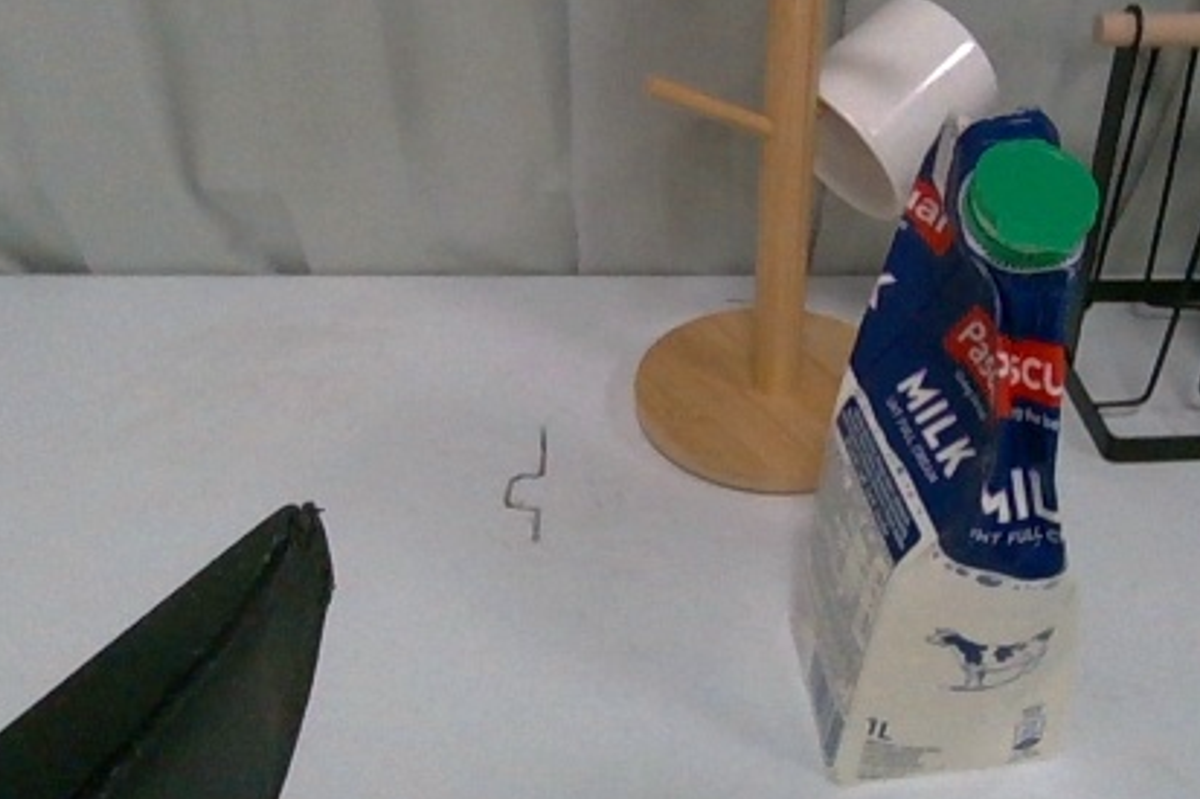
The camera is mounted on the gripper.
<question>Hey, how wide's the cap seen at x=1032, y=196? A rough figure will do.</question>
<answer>approx. 0.03 m</answer>
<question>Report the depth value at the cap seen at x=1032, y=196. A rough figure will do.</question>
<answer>approx. 0.27 m</answer>
